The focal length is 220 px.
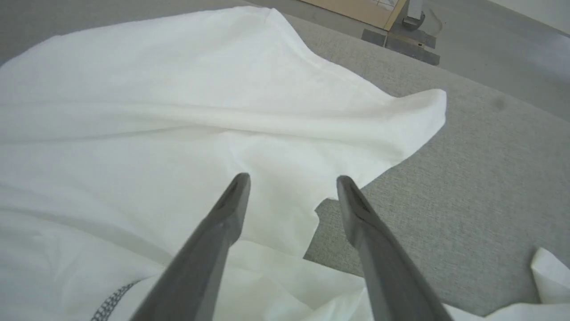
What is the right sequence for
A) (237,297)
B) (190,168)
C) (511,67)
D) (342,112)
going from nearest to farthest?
(237,297) → (190,168) → (342,112) → (511,67)

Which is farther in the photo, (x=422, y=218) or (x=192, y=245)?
(x=422, y=218)

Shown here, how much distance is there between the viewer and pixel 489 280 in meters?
0.156

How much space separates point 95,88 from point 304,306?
0.782ft

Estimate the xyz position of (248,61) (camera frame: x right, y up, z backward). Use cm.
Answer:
(-3.3, 9.1, -20.3)

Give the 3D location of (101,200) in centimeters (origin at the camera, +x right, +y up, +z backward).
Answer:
(-13.3, -3.0, -15.6)

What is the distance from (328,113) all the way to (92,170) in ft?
0.628

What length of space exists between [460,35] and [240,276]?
993 millimetres

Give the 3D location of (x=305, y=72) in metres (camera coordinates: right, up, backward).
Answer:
(0.020, 0.080, -0.204)

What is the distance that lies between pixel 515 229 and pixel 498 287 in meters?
0.050

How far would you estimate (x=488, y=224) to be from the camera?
6.67 inches

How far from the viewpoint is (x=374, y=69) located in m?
0.216

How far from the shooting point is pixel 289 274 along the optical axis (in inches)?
5.83

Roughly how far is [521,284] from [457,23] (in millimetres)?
911

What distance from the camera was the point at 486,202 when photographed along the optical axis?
176mm

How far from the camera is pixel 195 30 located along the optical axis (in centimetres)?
21.4

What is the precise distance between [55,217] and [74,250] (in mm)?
29

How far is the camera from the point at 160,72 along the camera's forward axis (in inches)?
7.56

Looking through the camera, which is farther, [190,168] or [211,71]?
[211,71]

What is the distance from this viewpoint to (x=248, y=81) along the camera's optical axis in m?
0.195

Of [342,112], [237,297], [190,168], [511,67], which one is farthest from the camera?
[511,67]

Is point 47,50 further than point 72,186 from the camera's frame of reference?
Yes

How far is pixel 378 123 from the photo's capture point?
0.567 ft
